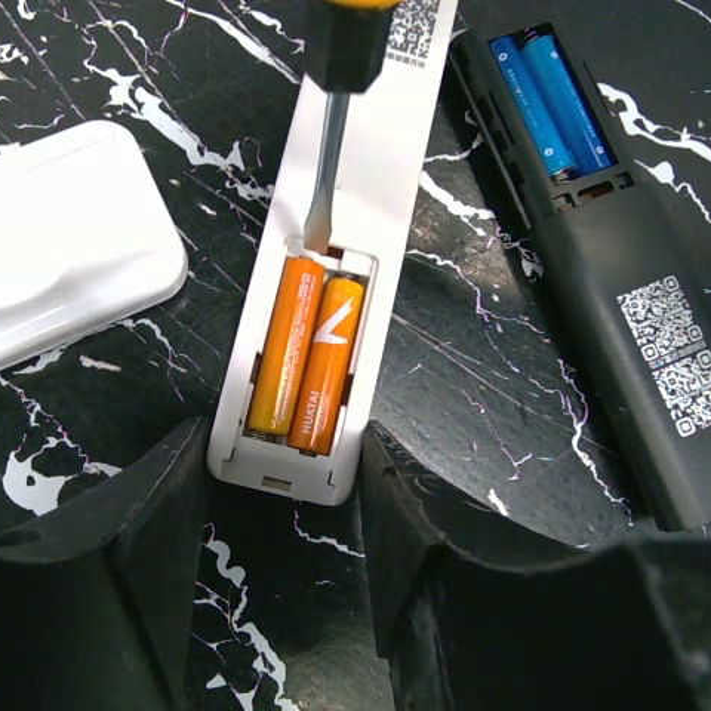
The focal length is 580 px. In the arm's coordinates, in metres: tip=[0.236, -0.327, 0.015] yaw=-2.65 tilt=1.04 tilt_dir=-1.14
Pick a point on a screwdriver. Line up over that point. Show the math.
Screwdriver: pixel (348, 30)
Where the gripper would land: (282, 435)
Error right in the image: about 0.003 m
Error up in the image: about 0.057 m
Image right, in the arm's axes = (cos(yaw), sin(yaw)) = (cos(-2.65), sin(-2.65)) = (-0.882, -0.472)
Image up, in the arm's axes = (-sin(yaw), cos(yaw)) = (0.472, -0.882)
Move = error right * image right + error up * image up = 0.003 * (-0.882, -0.472) + 0.057 * (0.472, -0.882) = (0.024, -0.052) m
Goal = tip + move = (0.236, -0.327) + (0.024, -0.052) = (0.260, -0.379) m
Length of the move = sqrt(0.024^2 + (-0.052)^2) = 0.057 m
Lined up before moving (within 0.02 m)? 0.057 >= 0.02, so no
